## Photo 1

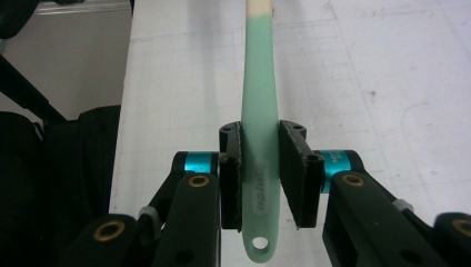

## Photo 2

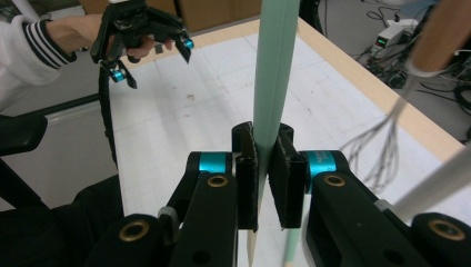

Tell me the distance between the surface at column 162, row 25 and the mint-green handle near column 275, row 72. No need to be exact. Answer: 35 cm
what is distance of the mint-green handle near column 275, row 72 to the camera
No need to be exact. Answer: 7 cm
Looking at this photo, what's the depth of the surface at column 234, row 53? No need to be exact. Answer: 63 cm
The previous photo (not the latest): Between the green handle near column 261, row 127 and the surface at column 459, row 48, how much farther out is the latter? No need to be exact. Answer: 15 cm
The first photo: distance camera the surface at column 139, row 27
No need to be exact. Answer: 29 cm
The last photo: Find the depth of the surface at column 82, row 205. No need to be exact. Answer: 51 cm
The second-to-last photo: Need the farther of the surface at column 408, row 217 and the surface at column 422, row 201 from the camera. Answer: the surface at column 422, row 201
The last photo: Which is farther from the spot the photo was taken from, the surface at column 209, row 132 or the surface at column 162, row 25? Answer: the surface at column 209, row 132
